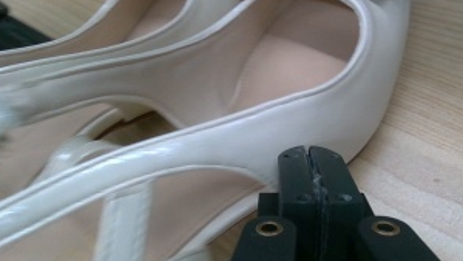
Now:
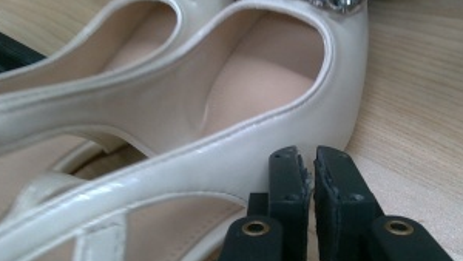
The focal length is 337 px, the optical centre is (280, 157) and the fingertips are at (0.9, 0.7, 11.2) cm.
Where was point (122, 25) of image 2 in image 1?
[139, 1]
